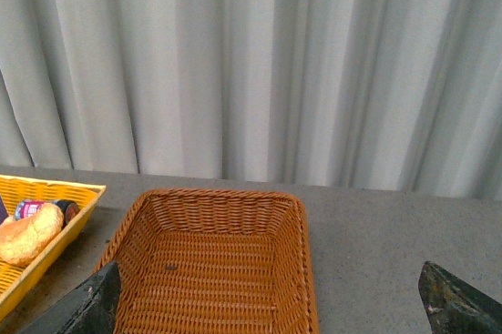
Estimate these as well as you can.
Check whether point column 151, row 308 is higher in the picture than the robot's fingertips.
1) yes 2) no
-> 2
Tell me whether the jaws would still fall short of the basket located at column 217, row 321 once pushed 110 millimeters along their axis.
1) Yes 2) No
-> 1
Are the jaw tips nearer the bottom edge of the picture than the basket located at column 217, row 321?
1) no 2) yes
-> 1
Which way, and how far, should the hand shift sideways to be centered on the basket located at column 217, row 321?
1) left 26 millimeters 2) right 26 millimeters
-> 1
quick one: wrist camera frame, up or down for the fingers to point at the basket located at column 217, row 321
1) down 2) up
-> 1
